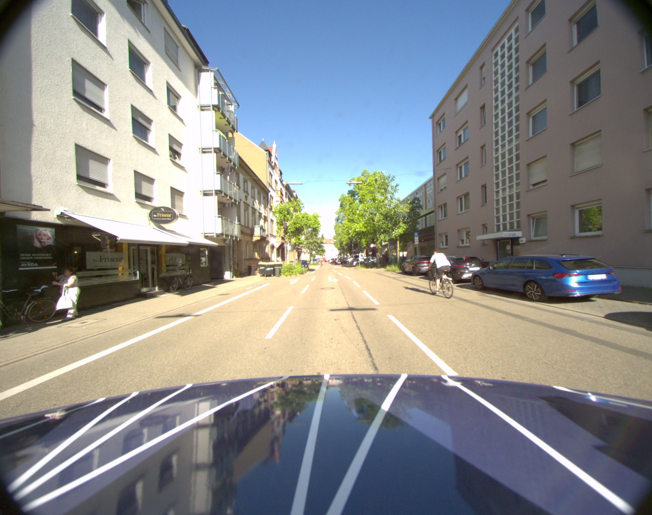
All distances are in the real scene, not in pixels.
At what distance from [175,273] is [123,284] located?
2717mm

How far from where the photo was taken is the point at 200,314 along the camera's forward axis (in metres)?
7.69

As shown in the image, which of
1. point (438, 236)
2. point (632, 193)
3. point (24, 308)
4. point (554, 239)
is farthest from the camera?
point (438, 236)

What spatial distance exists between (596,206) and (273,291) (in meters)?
14.8

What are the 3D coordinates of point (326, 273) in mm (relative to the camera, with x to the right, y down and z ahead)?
(-128, 1429, 23846)

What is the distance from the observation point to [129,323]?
6.80m

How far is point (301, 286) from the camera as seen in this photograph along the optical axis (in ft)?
46.0

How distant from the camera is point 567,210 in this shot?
1041cm

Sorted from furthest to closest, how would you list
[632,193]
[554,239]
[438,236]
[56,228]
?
[438,236] → [554,239] → [632,193] → [56,228]

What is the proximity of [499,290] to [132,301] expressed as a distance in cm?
1478

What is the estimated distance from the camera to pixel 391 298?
9341mm

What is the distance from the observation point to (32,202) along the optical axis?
639 centimetres

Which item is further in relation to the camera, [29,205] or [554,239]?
[554,239]

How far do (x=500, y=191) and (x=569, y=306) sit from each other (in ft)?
33.4

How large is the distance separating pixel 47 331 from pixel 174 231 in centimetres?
720

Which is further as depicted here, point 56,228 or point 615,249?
point 615,249

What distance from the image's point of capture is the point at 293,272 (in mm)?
22838

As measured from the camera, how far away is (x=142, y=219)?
10.2 m

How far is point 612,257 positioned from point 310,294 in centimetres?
1207

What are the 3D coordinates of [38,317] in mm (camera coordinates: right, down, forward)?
(-7797, 1555, 6180)

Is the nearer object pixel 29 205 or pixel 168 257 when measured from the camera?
pixel 29 205

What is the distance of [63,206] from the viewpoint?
282 inches

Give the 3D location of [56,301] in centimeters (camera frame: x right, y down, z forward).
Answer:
(-765, 116, 647)
